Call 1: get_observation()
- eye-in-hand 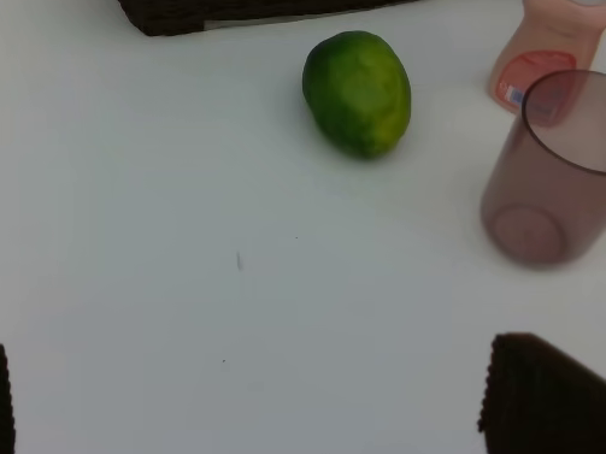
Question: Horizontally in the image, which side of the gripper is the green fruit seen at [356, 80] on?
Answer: Right

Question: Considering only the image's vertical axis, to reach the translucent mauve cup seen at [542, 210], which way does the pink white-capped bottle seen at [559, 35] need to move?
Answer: Down

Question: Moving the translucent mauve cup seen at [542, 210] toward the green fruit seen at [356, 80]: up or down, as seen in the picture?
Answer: Up

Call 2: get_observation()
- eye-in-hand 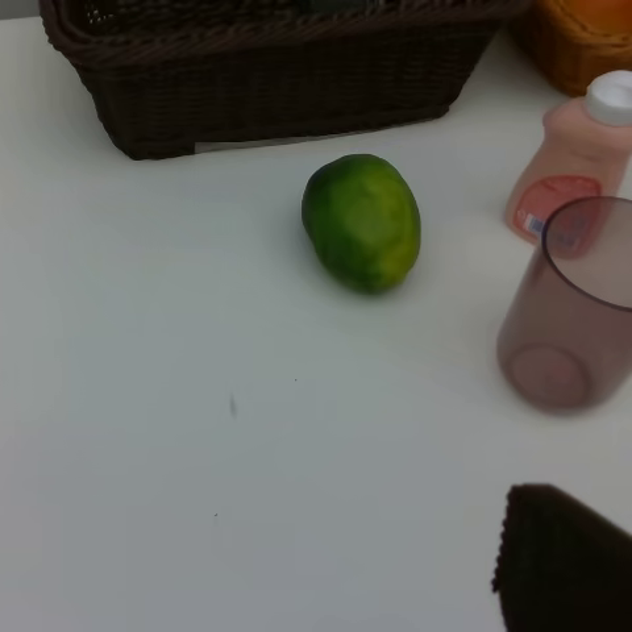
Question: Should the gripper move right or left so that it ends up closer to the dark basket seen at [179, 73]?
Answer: Left

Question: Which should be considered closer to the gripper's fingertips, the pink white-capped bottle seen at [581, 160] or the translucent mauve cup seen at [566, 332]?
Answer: The translucent mauve cup

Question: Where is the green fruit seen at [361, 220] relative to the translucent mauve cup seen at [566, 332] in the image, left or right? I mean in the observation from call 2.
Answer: Left

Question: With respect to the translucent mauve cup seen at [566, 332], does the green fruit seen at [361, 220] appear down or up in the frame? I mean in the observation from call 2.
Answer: Up

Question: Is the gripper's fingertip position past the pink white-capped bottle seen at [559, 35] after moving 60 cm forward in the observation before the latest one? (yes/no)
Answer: Yes

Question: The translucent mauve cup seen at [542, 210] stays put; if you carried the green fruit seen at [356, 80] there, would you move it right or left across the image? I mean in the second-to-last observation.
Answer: Right

